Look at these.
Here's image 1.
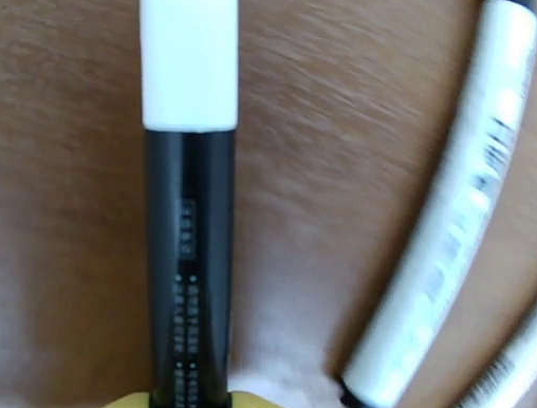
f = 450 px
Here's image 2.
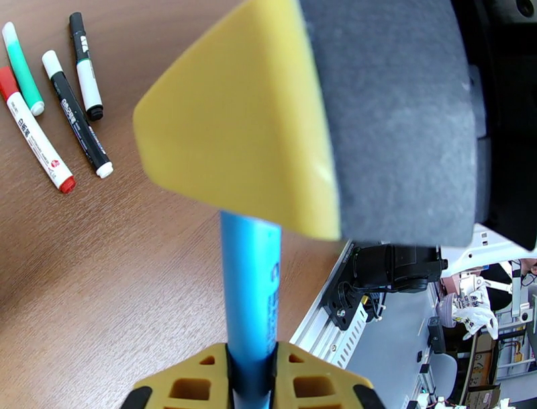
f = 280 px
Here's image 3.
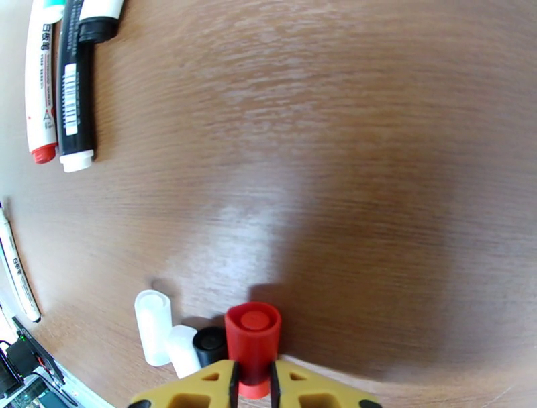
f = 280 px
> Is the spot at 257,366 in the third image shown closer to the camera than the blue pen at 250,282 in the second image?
No.
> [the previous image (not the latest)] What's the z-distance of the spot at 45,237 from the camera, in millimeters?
Approx. 169 millimeters.
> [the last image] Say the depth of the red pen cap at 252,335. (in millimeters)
Approx. 81 millimeters.
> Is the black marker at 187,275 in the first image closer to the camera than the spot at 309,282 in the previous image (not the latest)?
Yes.
